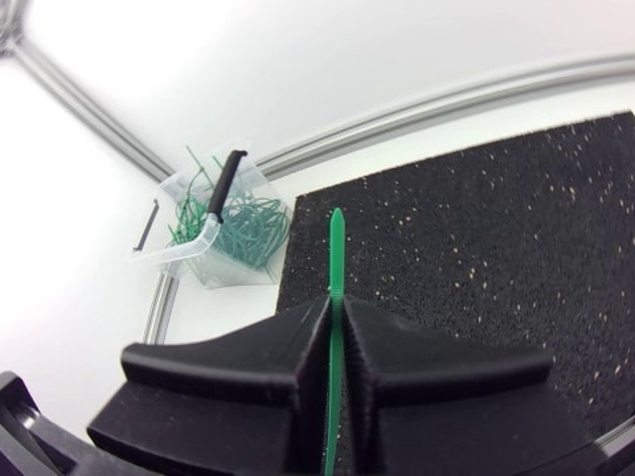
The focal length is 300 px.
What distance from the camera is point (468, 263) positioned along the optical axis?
12.24 inches

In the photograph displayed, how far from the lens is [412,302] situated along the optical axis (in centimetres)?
33.1

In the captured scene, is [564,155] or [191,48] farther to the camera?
[191,48]

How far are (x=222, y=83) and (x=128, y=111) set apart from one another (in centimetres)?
26.4

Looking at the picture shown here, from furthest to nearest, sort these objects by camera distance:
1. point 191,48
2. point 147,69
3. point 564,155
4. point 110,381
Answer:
point 110,381 → point 147,69 → point 191,48 → point 564,155

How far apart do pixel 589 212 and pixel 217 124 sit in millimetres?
654

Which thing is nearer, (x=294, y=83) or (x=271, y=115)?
(x=294, y=83)

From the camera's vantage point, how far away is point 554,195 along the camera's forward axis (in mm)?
276

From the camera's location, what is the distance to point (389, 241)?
1.273ft

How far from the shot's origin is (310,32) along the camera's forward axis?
0.383 metres

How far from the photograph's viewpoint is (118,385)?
1.660 ft

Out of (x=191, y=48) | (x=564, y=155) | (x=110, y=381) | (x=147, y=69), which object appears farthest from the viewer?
(x=110, y=381)

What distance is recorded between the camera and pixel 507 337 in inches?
9.81

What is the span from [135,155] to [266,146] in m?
0.334

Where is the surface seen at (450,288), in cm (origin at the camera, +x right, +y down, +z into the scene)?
(14.8, 5.9, 31.1)

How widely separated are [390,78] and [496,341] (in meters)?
0.421

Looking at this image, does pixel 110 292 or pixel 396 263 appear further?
pixel 110 292

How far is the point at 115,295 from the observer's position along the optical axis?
0.556 meters

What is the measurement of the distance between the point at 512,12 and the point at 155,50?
1.976 feet

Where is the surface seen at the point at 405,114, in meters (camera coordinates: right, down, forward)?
(0.145, -0.206, 0.456)

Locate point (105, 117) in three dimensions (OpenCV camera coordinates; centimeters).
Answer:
(-50.7, -27.3, 53.5)

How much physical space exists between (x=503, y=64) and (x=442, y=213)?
0.290 meters

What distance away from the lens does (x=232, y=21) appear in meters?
0.369
